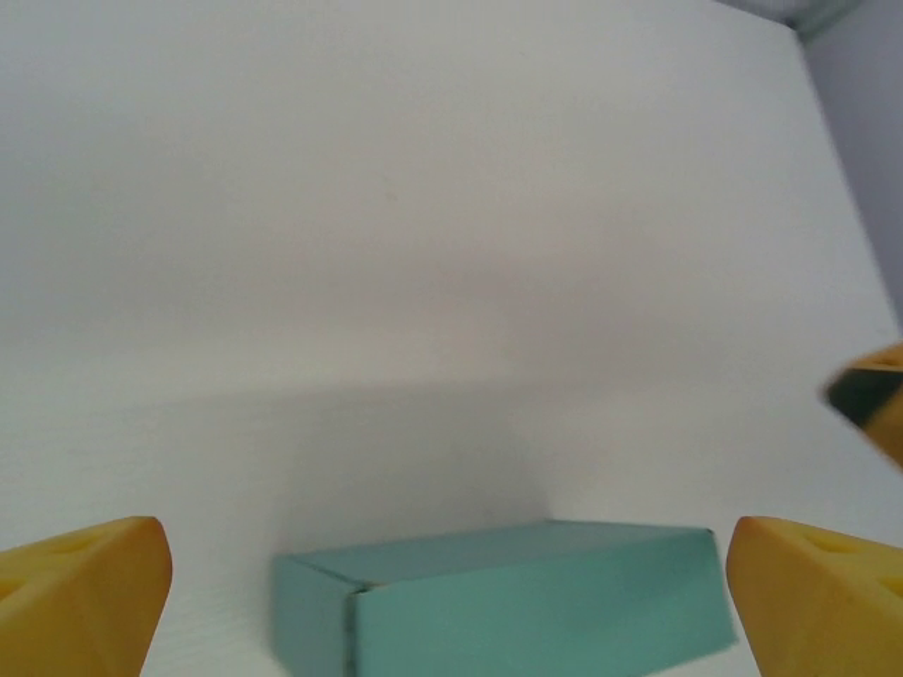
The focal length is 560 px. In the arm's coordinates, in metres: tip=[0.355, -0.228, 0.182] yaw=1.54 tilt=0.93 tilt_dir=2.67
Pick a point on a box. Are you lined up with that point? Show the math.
Box: pixel (546, 598)
Where the gripper would land if lowered straight down: (261, 539)
Offset right in the picture ≈ 0.070 m
Offset up in the picture ≈ -0.017 m
Picture right, in the arm's axes = (cos(yaw), sin(yaw)) = (cos(1.54), sin(1.54)) = (0.031, 1.000)
Picture up, in the arm's axes = (-sin(yaw), cos(yaw)) = (-1.000, 0.031)
Move = offset right × picture right + offset up × picture up = 0.070 × (0.031, 1.000) + (-0.017) × (-1.000, 0.031) = (0.019, 0.069) m
Goal = tip + move = (0.355, -0.228) + (0.019, 0.069) = (0.374, -0.159) m
Distance to move = √(0.019² + 0.069²) = 0.072 m
Lined up (within 0.02 m)? 0.072 ≥ 0.02, so no
